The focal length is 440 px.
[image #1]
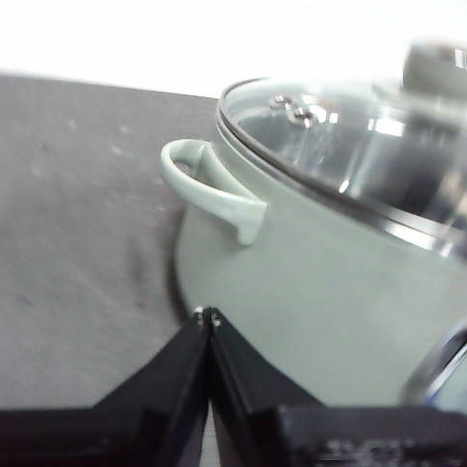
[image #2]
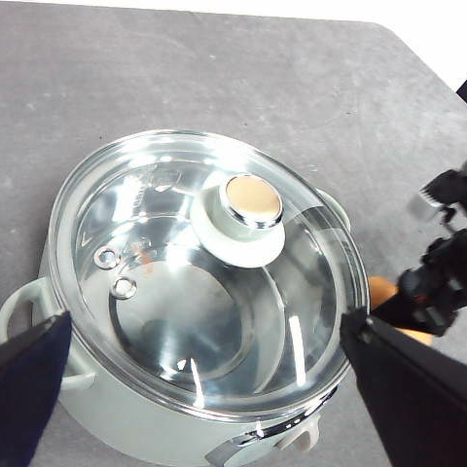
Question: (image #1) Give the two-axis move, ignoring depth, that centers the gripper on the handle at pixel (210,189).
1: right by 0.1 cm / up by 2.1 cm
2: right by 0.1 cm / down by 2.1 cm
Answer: 1

